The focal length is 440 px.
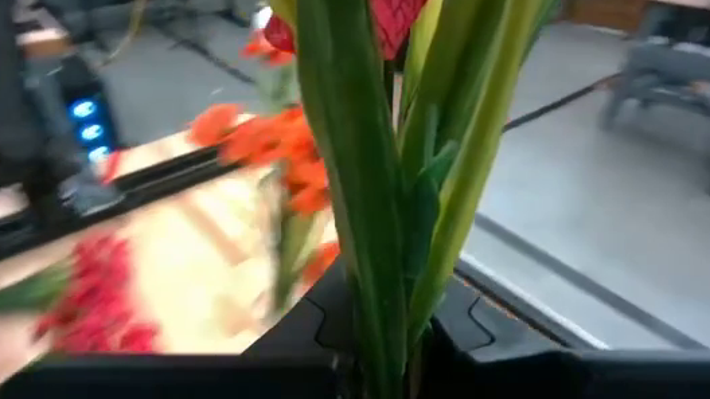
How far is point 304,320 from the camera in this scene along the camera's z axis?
0.067 m

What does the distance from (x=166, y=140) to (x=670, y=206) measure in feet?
7.668

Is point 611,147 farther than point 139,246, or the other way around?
point 611,147

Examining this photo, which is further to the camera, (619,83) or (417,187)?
(619,83)

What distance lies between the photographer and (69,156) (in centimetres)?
57.1

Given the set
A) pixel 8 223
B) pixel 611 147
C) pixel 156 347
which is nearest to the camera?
pixel 156 347

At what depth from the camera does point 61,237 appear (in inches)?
23.45

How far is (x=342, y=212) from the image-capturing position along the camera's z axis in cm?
6.9

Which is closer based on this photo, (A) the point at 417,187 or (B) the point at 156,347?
(A) the point at 417,187

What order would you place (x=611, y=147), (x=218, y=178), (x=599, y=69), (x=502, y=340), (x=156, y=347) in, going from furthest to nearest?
(x=599, y=69) → (x=611, y=147) → (x=218, y=178) → (x=156, y=347) → (x=502, y=340)

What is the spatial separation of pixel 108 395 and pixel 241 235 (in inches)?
23.69

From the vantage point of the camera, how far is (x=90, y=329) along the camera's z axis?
452 millimetres

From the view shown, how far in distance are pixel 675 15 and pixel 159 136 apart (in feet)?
9.724

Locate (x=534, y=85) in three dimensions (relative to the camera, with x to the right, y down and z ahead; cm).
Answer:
(136.2, -86.9, 331.4)

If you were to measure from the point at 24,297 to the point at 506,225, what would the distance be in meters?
1.876

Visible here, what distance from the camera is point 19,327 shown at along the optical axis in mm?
480

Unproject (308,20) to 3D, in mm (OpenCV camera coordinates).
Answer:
(-7, -25, 61)

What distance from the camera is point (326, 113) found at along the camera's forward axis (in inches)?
2.52

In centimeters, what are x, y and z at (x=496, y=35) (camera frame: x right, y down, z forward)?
(2.2, -2.5, 6.6)

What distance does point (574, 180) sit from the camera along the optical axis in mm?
2326

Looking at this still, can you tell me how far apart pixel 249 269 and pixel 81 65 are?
1878mm

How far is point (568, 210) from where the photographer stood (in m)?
2.122

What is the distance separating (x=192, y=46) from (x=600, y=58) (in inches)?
141.72
